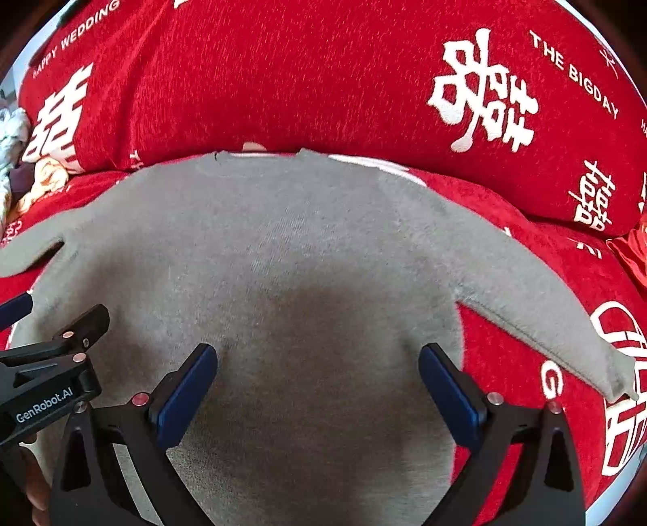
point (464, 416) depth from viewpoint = 63 millimetres
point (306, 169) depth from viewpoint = 268 millimetres
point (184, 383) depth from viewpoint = 76 millimetres
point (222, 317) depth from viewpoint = 139 millimetres
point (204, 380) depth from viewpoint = 93 millimetres
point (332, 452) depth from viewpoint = 96 millimetres
